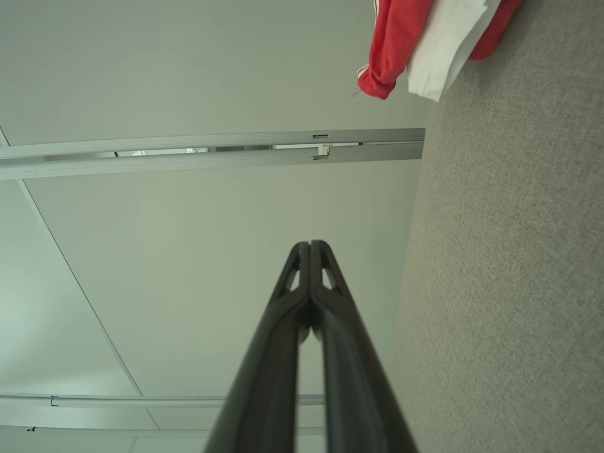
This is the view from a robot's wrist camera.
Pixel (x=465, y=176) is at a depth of 22.0 cm.
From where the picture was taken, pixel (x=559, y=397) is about 15.0 cm away.
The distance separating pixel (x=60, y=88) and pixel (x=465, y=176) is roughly 50.7 cm.
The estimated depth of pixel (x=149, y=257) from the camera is 51.9 cm.
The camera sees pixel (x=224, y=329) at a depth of 61.0 cm.
